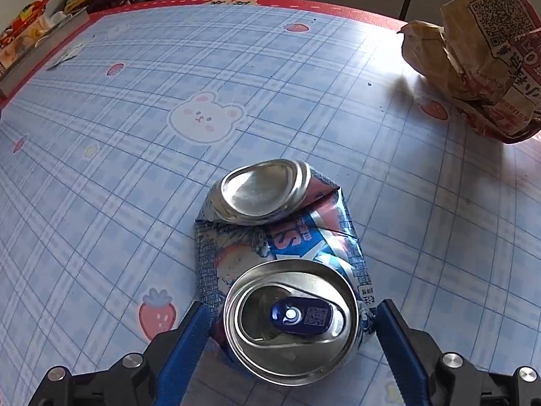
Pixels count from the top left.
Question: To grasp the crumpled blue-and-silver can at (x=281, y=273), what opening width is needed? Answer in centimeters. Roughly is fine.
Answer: ~9 cm

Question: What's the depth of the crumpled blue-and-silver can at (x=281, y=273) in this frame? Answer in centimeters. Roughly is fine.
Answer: ~12 cm

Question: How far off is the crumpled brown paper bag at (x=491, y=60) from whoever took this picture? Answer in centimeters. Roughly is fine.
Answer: ~12 cm

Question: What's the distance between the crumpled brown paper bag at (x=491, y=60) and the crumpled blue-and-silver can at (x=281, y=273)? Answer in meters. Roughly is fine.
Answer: ~0.17 m

